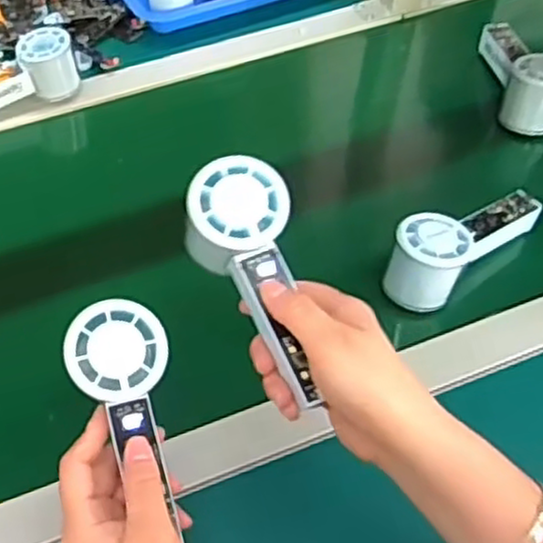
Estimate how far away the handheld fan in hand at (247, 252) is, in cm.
43.6
